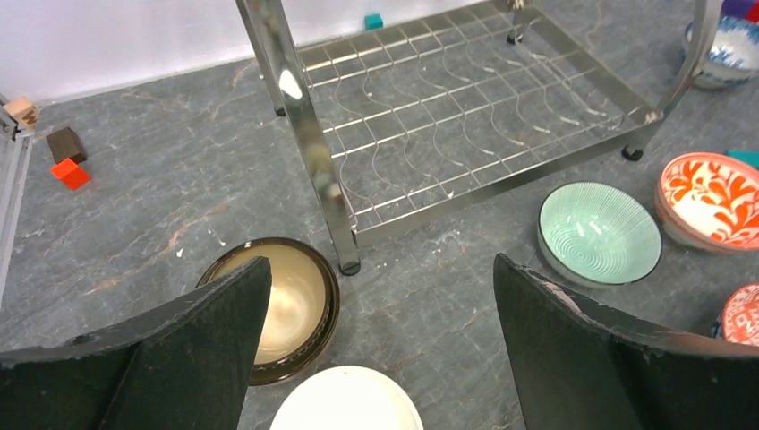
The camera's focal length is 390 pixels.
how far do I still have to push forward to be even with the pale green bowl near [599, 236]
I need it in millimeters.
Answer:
about 158 mm
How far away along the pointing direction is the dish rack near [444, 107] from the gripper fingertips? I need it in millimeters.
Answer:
about 378 mm
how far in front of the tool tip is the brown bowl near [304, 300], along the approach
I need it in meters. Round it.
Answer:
about 0.09 m
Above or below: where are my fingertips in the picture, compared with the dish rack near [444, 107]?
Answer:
below
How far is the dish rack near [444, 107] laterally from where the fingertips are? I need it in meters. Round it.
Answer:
0.09 m to the right
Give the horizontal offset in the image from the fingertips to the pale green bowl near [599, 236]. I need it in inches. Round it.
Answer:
9 in to the right
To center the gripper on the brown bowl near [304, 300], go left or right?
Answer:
left
